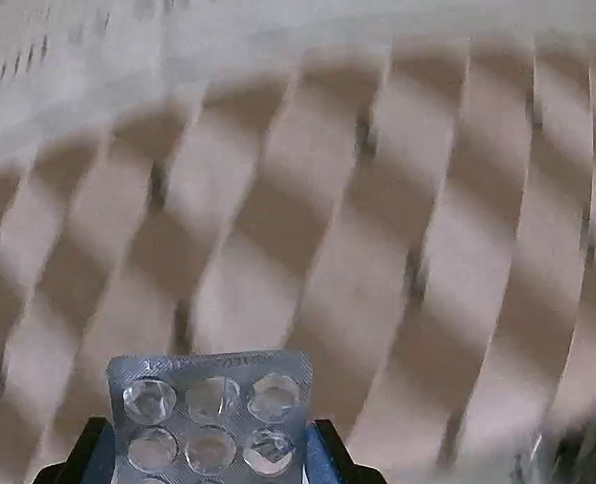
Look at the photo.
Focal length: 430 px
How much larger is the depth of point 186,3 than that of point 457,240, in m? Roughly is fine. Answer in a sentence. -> Seen from the camera, point 186,3 lies further off than point 457,240 by about 0.07 m.
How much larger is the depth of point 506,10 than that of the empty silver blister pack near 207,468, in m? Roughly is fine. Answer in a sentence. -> Seen from the camera, point 506,10 lies further off than the empty silver blister pack near 207,468 by about 0.18 m.
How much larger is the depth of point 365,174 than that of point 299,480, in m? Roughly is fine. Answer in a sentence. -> Seen from the camera, point 365,174 lies further off than point 299,480 by about 0.13 m.
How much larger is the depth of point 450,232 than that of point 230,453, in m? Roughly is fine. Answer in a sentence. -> Seen from the camera, point 450,232 lies further off than point 230,453 by about 0.11 m.
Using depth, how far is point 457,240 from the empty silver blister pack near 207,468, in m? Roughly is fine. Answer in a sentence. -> The distance separating point 457,240 and the empty silver blister pack near 207,468 is roughly 0.17 m.
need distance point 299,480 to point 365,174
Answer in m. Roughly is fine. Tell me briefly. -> Going straight from point 299,480 to point 365,174 covers 0.17 m.
